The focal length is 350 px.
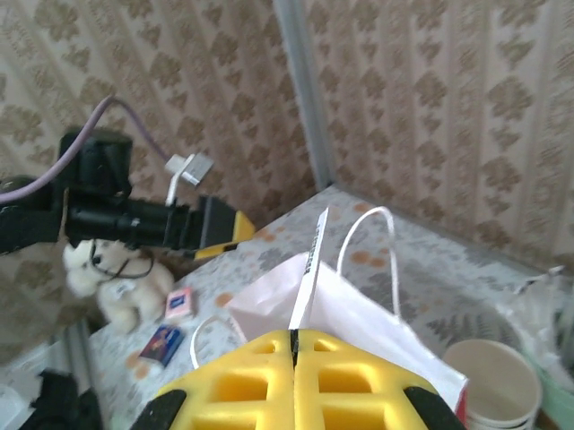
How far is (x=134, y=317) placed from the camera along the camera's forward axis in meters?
0.745

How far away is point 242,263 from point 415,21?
1.983 feet

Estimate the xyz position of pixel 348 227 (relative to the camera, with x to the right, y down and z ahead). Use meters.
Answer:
(0.142, 0.030, 0.848)

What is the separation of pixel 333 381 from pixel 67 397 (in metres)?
0.587

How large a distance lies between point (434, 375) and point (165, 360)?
516 millimetres

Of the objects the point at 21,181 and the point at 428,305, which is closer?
the point at 21,181

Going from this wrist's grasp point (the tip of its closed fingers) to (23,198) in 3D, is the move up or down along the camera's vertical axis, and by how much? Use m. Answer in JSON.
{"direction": "up", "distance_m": 0.052}

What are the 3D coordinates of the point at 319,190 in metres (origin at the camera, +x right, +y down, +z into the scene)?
(0.092, -0.075, 1.076)

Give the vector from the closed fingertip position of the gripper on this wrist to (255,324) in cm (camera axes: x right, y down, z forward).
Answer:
(-3.9, 8.5, 29.1)

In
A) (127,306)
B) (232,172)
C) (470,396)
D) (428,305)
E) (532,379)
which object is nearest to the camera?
(532,379)

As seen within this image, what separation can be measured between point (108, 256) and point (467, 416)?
64.1 centimetres

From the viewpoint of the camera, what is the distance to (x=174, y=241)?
15.30 inches

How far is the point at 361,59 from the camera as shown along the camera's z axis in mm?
736

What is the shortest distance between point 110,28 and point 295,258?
57.0 cm

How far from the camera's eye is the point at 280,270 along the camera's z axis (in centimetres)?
40.5

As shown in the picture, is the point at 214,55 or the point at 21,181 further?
the point at 214,55

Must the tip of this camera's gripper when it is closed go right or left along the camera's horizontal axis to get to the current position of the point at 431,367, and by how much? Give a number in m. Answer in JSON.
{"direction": "right", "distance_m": 0.116}

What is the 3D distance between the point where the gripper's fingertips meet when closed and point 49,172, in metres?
0.356

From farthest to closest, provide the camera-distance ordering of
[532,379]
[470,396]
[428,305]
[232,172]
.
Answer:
[232,172]
[428,305]
[470,396]
[532,379]

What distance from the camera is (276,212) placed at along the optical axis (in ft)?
3.382

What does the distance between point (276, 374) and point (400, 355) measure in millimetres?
315

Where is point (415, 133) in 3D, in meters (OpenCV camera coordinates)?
(0.260, -0.169, 0.720)

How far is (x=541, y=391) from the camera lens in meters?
0.331

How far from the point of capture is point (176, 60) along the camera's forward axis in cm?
72.5

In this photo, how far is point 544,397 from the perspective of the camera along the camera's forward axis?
13.68 inches

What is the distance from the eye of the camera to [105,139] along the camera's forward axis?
364 millimetres

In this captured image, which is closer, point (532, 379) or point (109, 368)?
point (532, 379)
